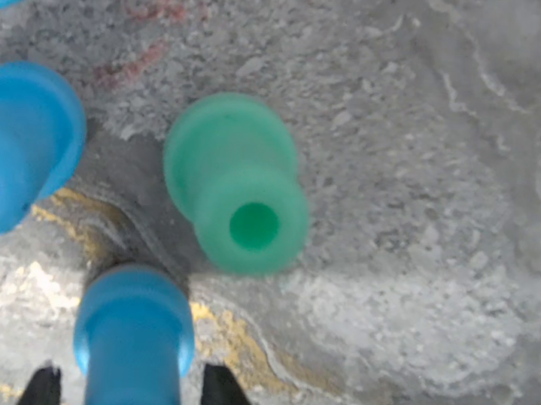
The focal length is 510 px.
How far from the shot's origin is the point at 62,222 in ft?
0.36

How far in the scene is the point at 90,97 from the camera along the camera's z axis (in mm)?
100

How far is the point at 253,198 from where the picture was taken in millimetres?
79

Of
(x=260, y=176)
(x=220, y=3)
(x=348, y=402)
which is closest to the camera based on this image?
(x=260, y=176)

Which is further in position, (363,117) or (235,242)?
(363,117)

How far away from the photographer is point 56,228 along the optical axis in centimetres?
10.9

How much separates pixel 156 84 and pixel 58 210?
0.115 ft

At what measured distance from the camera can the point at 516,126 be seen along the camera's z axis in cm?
12.3

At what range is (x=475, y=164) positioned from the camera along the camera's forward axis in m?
0.12

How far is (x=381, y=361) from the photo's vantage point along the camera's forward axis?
0.14 metres

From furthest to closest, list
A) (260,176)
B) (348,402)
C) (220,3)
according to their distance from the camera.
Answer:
(348,402)
(220,3)
(260,176)

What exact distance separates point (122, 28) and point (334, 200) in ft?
0.19

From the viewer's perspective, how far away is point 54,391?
0.09 m

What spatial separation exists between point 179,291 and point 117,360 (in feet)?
0.08

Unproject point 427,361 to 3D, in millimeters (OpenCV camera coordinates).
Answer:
(34, 33, 142)

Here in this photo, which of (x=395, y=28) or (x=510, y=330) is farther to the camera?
(x=510, y=330)

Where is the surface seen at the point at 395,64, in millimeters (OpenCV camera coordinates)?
(25, -27, 112)

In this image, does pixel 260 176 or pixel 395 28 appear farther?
pixel 395 28

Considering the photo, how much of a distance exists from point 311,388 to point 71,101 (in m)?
0.09

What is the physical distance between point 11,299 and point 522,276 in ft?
0.39

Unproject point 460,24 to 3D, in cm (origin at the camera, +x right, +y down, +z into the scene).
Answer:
(3.7, -3.5, 11.2)

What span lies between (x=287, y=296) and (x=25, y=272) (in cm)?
6.1

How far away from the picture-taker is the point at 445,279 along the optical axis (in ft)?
0.44
